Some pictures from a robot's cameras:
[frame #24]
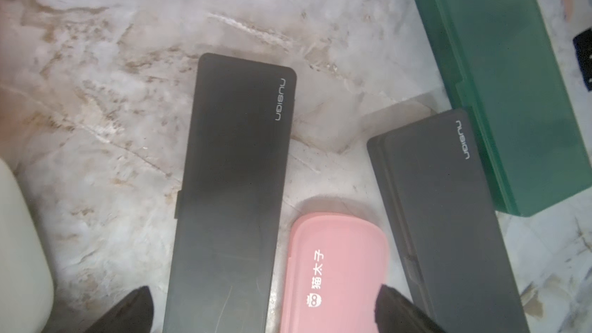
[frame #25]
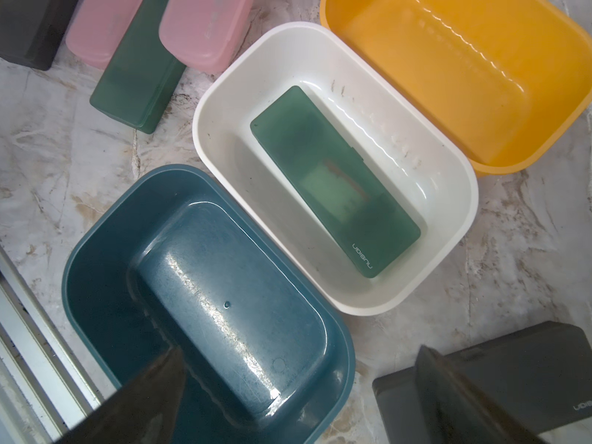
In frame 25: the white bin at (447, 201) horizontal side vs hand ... right
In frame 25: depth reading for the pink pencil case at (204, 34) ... 26.1 centimeters
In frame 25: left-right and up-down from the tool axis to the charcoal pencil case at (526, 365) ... right 20.2 centimeters, down 12.0 centimeters
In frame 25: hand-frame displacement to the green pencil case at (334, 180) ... right 3.3 centimeters, up 0.8 centimeters, forward 18.4 centimeters
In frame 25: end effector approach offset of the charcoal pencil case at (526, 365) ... 8.4 centimeters
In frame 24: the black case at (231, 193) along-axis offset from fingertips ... 7.5 centimeters
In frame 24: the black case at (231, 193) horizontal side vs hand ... left
